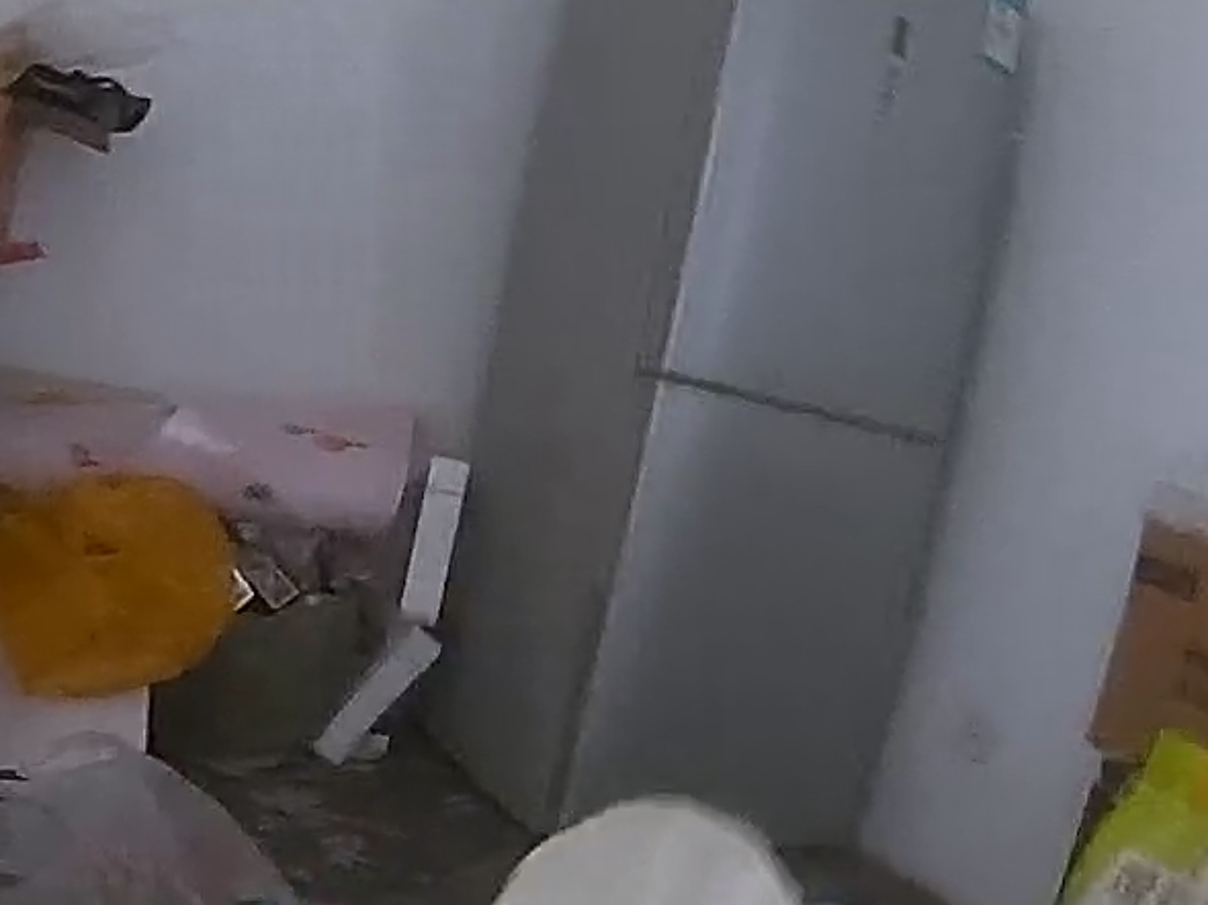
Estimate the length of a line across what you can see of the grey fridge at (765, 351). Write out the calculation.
Actual size ≈ 79.4 cm
Endpoints: (505, 293), (962, 395)
Apparent size = sqrt((962 - 505)^2 + (395 - 293)^2) = 468 px
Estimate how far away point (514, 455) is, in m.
2.086
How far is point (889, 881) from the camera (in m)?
2.042
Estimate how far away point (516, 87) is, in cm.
213.3
